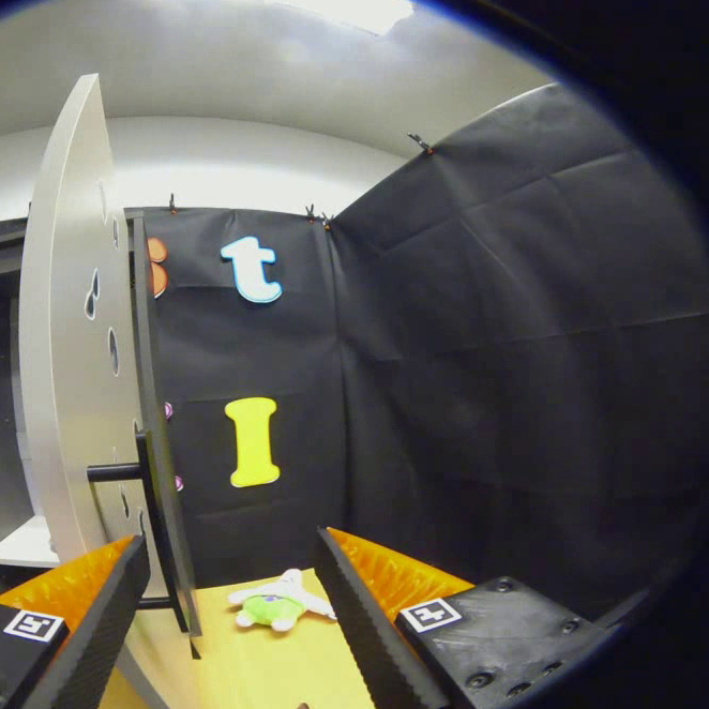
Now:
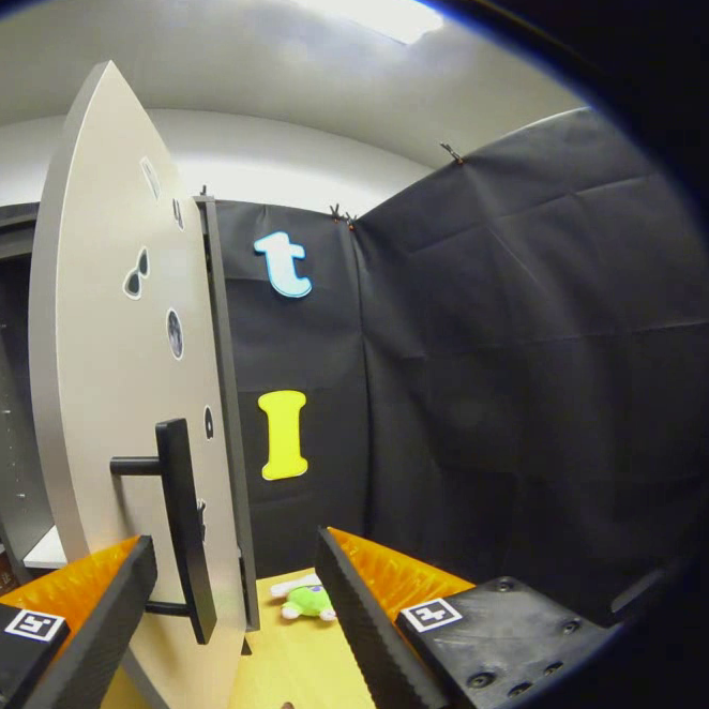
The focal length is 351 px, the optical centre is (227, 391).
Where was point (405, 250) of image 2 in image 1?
[378, 248]
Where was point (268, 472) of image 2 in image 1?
[237, 480]
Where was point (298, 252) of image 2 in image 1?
[268, 256]
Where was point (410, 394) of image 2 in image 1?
[387, 398]
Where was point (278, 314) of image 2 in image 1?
[246, 320]
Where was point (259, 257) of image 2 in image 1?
[226, 264]
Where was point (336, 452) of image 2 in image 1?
[310, 459]
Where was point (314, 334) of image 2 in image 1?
[285, 340]
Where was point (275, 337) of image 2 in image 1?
[243, 344]
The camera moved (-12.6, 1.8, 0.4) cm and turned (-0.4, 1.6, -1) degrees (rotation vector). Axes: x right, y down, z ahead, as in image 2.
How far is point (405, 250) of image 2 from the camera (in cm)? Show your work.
Match in image 1: (378, 248)
Lens distortion: too large to triangulate
Depth by eye ≈ 100.1 cm
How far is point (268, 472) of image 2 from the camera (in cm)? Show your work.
Match in image 1: (237, 480)
Lens distortion: too large to triangulate
Depth by eye ≈ 105.1 cm
